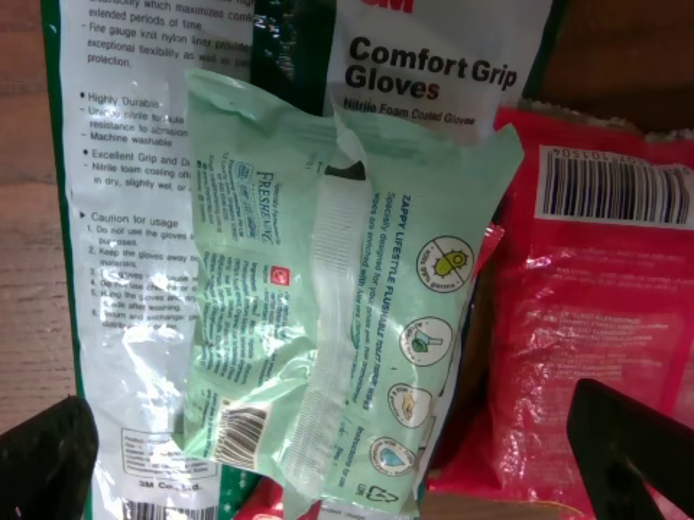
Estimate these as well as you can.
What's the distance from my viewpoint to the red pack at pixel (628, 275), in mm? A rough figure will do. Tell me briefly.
The red pack at pixel (628, 275) has a depth from the camera of 133 millimetres.
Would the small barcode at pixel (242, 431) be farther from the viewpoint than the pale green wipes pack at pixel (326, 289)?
yes
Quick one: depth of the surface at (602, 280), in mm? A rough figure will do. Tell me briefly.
Seen from the camera, the surface at (602, 280) lies at a depth of 134 millimetres.
